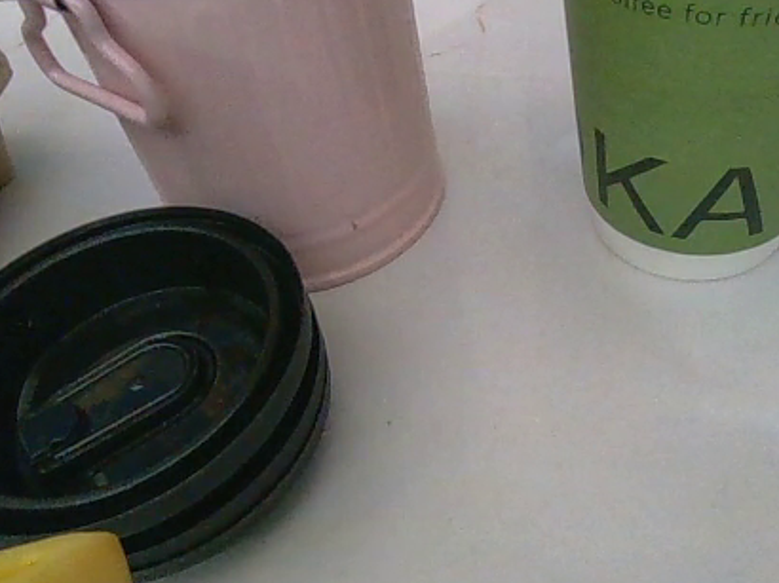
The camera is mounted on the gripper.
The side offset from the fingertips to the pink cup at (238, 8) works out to 56 mm left.
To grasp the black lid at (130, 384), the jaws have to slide left.
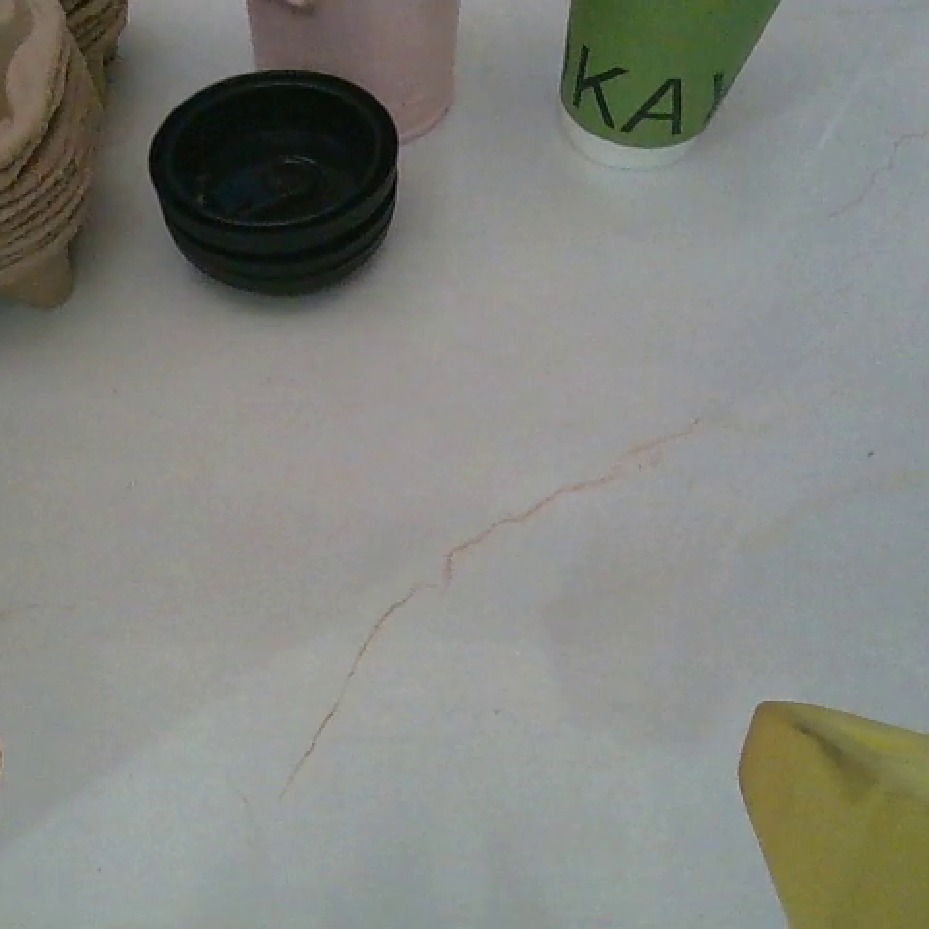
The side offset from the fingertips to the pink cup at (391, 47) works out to 8 mm right.
